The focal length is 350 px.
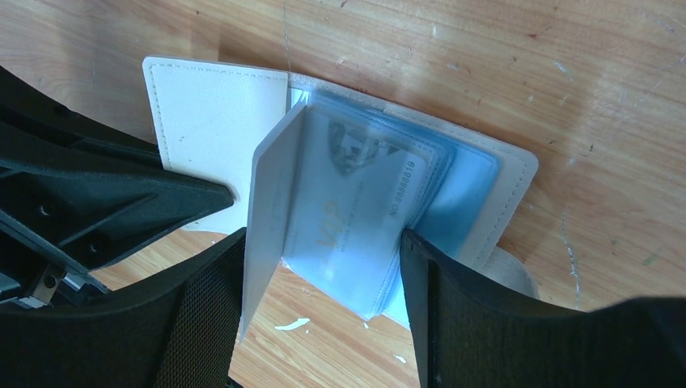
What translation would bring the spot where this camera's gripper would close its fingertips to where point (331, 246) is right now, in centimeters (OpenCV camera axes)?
(0.2, 0.5, 0.6)

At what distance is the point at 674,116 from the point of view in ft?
0.328

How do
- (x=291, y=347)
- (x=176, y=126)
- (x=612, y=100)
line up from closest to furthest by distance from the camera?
(x=612, y=100)
(x=176, y=126)
(x=291, y=347)

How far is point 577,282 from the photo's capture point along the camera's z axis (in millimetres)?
132

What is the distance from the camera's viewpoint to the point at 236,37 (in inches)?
6.10

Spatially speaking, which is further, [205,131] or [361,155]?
[205,131]

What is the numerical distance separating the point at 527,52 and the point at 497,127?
0.025m

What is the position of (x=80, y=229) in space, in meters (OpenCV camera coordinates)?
(-0.122, 0.018, 0.162)

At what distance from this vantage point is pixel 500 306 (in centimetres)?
7.0

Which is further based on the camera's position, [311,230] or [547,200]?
[311,230]

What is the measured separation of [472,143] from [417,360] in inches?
3.07

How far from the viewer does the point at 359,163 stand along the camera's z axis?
136 millimetres

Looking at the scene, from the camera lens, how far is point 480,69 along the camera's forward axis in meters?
0.117

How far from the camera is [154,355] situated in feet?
0.229

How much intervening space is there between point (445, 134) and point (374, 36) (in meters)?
0.045

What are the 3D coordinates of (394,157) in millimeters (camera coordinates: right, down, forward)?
(20, -13, 130)

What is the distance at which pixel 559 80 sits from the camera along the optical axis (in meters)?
0.109

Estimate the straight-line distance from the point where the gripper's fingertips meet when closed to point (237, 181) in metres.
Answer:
0.060

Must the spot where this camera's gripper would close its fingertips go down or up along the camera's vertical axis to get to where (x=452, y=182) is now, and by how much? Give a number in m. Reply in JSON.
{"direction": "up", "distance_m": 0.023}

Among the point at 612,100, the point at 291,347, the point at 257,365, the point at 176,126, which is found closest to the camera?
the point at 612,100

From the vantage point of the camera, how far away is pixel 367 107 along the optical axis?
0.137 meters

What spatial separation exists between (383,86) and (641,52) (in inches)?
3.07

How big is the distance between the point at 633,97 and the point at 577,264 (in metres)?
0.061

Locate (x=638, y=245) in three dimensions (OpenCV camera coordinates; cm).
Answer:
(10.2, 1.8, 11.8)

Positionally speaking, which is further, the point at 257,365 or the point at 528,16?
the point at 257,365

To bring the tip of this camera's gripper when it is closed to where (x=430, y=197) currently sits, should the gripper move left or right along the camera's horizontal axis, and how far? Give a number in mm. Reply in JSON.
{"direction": "right", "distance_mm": 42}

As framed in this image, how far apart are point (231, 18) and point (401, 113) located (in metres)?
0.087
